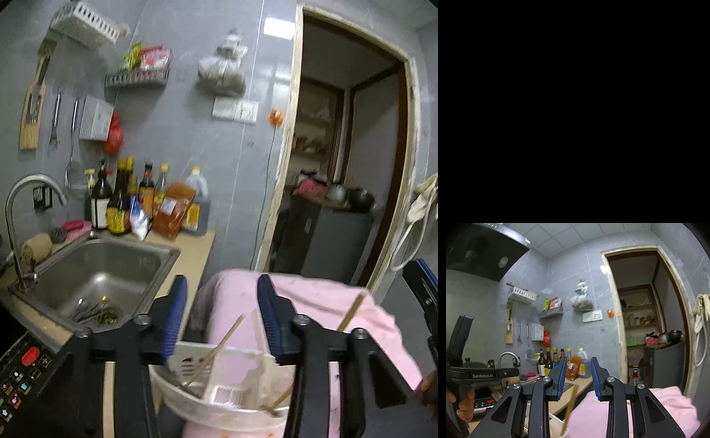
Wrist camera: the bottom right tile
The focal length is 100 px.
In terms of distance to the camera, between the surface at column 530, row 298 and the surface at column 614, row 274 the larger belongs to the surface at column 614, row 274.
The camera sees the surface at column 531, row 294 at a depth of seventy-nine centimetres.
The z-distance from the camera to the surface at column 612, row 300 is seventy-nine centimetres.
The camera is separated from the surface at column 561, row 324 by one hundred centimetres.
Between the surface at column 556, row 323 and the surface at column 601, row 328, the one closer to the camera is the surface at column 601, row 328.
